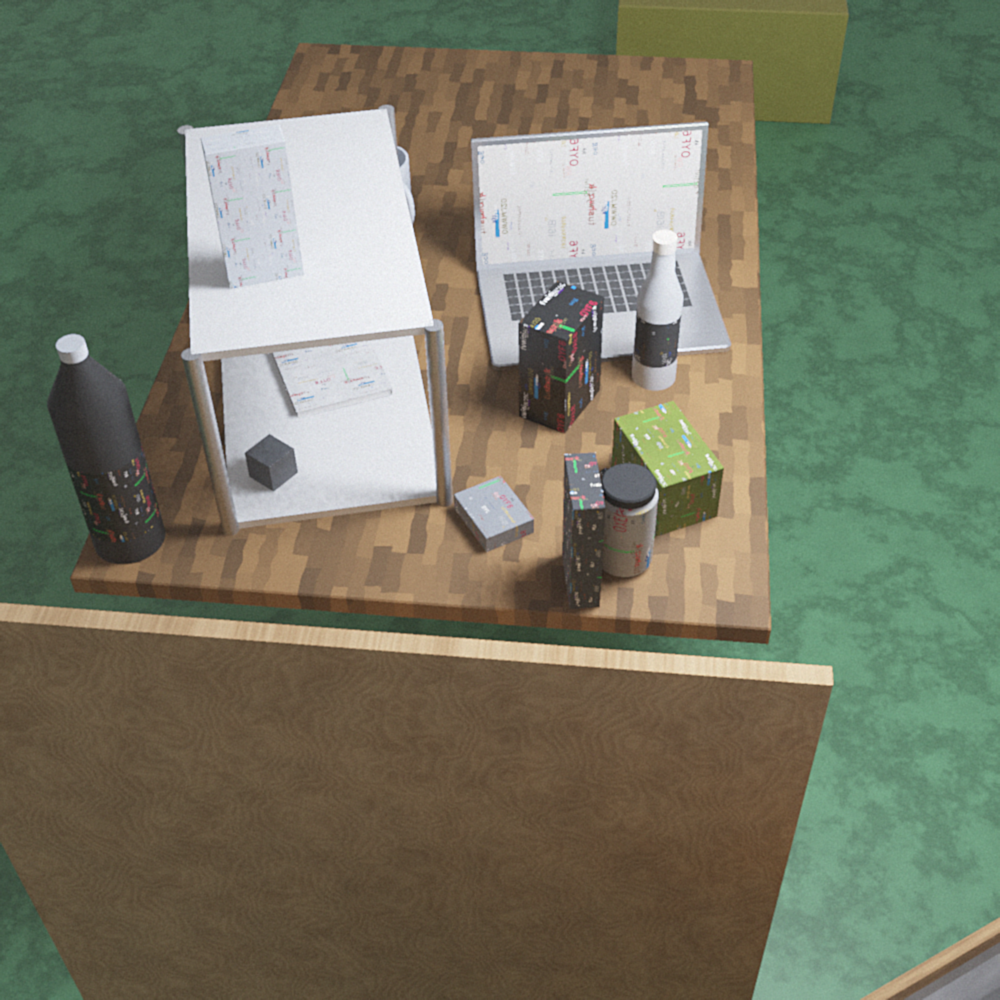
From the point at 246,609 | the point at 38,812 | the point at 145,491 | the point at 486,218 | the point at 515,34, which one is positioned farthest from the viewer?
the point at 515,34

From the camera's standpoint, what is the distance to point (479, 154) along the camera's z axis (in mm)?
1967

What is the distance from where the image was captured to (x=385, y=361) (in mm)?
1941

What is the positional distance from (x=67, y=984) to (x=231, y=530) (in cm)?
76.7

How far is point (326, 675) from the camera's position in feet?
4.176

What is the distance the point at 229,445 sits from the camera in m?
1.828

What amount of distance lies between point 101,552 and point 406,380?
47.5 cm

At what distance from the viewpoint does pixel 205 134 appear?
72.90 inches

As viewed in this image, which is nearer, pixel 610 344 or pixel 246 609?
pixel 610 344

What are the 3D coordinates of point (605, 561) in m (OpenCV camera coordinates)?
(0.126, 0.073, 1.660)

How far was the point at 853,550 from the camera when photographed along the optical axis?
100.57 inches

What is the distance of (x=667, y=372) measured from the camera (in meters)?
1.889

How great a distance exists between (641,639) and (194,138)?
1.127 metres

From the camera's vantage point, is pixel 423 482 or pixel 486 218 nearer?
pixel 423 482

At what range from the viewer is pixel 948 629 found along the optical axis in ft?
7.949

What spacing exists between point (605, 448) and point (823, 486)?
3.181 feet

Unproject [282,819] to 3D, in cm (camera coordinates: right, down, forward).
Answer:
(-22.8, 33.6, 146.5)
